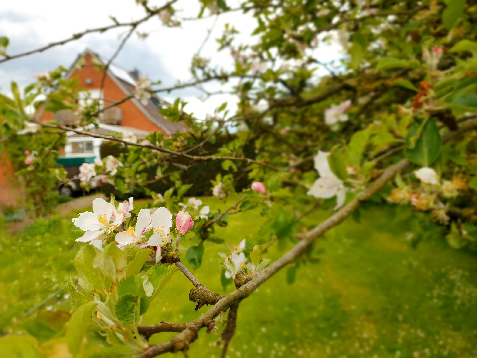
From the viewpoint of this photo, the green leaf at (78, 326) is 0.197 meters away.
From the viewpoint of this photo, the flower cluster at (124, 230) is 0.282 meters away.
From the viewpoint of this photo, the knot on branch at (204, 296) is 0.239 meters away.
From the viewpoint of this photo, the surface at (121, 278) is 0.232 meters away.
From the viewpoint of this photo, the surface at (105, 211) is 0.269 meters away.
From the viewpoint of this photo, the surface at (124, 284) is 0.229 meters away.
